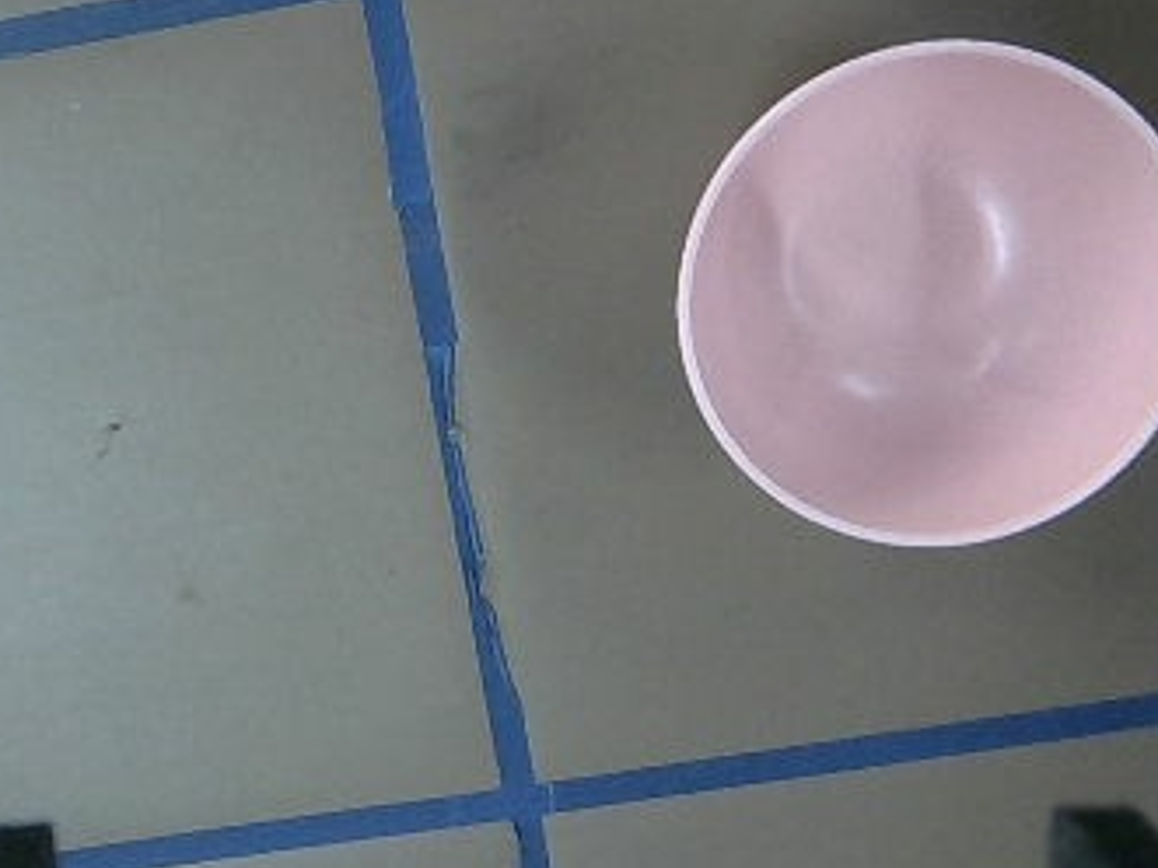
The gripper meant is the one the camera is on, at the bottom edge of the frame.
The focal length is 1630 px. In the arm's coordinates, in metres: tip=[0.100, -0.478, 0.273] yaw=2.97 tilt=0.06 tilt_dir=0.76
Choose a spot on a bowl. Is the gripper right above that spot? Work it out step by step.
Bowl: pixel (942, 264)
Going straight down, the gripper lands at: (516, 324)
Offset right in the image ~ 0.110 m
Offset up in the image ~ 0.015 m
Image right, in the arm's axes = (cos(yaw), sin(yaw)) = (cos(2.97), sin(2.97)) = (-0.985, 0.171)
Image up, in the arm's axes = (-sin(yaw), cos(yaw)) = (-0.171, -0.985)
Move = offset right * image right + offset up * image up = 0.110 * (-0.985, 0.171) + 0.015 * (-0.171, -0.985) = (-0.111, 0.004) m
New position = tip + move = (0.100, -0.478) + (-0.111, 0.004) = (-0.011, -0.474) m
Length of the move = sqrt((-0.111)**2 + 0.004**2) = 0.111 m
Lined up (within 0.02 m)? 0.111 >= 0.02, so no
